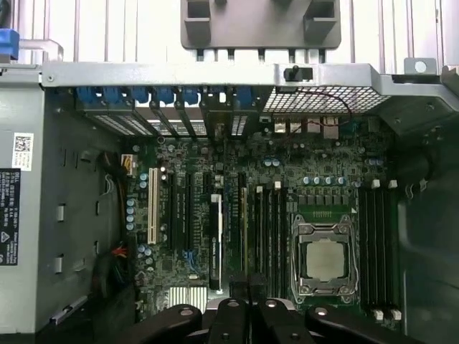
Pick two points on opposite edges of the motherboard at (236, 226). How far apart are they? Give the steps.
Real size: about 31.6 cm
Edges: (126, 230), (396, 221)
Apparent size = sqrt((396 - 126)^2 + (230 - 221)^2) = 270 px
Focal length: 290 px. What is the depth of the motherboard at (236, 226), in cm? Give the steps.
Distance = focal length * real size / apparent size = 290 * 31.6 / 270 = 33.9 cm
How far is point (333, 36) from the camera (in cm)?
36.5
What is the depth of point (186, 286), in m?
0.33
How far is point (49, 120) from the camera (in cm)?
19.8
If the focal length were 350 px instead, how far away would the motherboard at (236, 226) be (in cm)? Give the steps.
Distance = focal length * real size / apparent size = 350 * 31.6 / 270 = 41.0 cm
